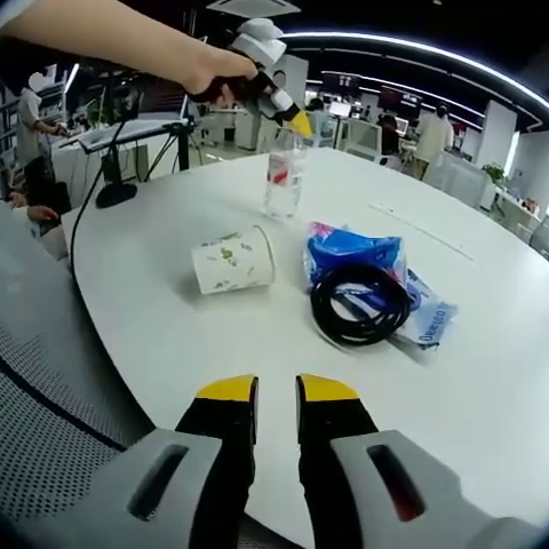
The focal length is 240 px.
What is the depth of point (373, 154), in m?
2.29
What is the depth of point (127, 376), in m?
0.17
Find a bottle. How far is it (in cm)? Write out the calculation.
Position in the image: (286, 166)
Edges: (267, 171), (302, 175)
Size in pixels = sqrt((302 - 267)**2 + (175 - 171)**2) = 35 px
True size ~ 5.5 cm
Depth = focal length * true size / size in pixels = 240 * 5.5 / 35 = 37.7 cm
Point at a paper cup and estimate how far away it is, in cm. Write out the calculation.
Position in the image: (235, 262)
Edges: (195, 273), (271, 252)
Size in pixels = sqrt((271 - 195)**2 + (273 - 252)**2) = 79 px
True size ~ 8.1 cm
Depth = focal length * true size / size in pixels = 240 * 8.1 / 79 = 24.6 cm
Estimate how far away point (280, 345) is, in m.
0.23
